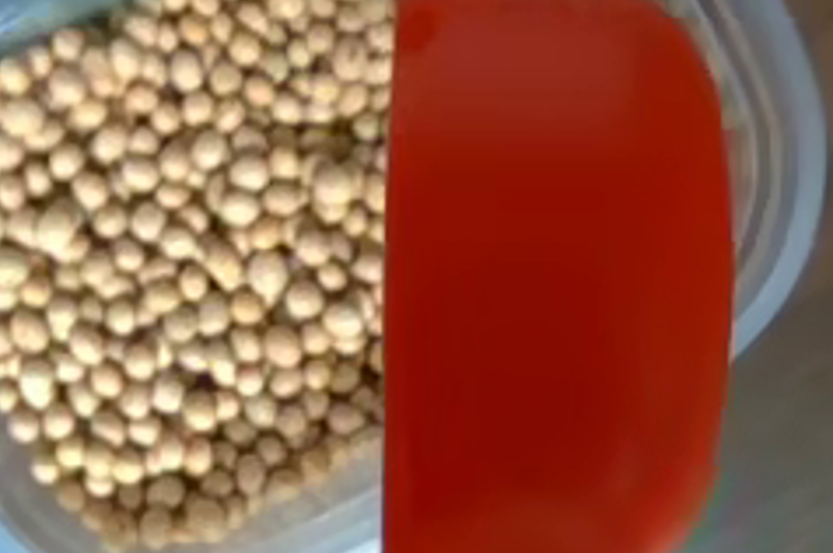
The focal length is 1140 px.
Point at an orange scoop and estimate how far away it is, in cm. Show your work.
Pixel: (561, 215)
Opposite edges: (387, 378), (723, 386)
Size in the image = sqrt((723 - 387)^2 + (386 - 378)^2) = 336 px
True size ≈ 2.9 cm
Depth = focal length * true size / size in the image = 1140 * 2.9 / 336 = 9.8 cm
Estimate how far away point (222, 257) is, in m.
0.207
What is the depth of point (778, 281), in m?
0.176
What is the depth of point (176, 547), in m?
0.210
